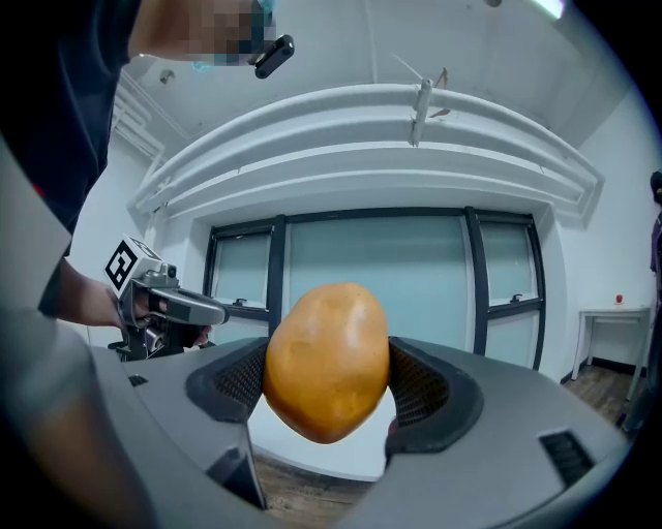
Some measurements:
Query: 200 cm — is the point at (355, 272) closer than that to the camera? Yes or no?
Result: Yes.
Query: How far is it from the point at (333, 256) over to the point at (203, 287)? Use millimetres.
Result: About 1470 mm.
